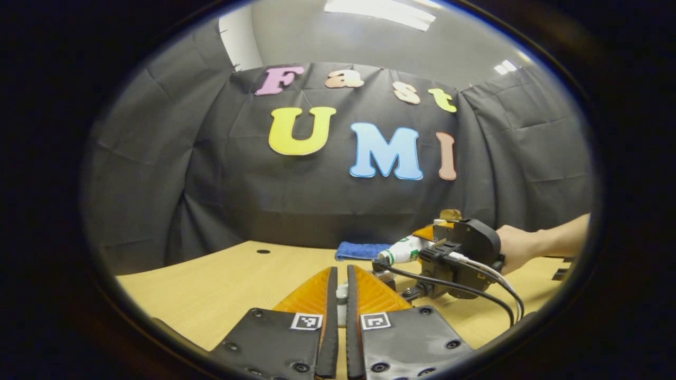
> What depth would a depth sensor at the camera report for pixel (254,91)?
0.796 metres
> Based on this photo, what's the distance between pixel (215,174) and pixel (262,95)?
0.607 metres
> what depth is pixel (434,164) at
0.807 metres
